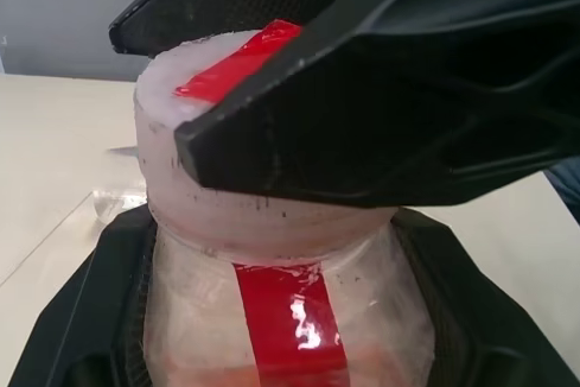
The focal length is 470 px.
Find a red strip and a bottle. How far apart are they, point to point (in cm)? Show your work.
Red strip: pixel (301, 362), depth ≈ 6.0 cm
Bottle: pixel (291, 335), depth ≈ 6.2 cm
Difference across the image ≈ 0.3 cm
Depth difference = 6.2 - 6.0 = 0.2 cm
Total distance = √(difference across the image² + depth difference²) = √(0.3² + 0.2²) = 0.4 cm
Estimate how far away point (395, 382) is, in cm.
6.3
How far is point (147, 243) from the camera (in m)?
0.074
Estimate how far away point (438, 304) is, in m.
0.063
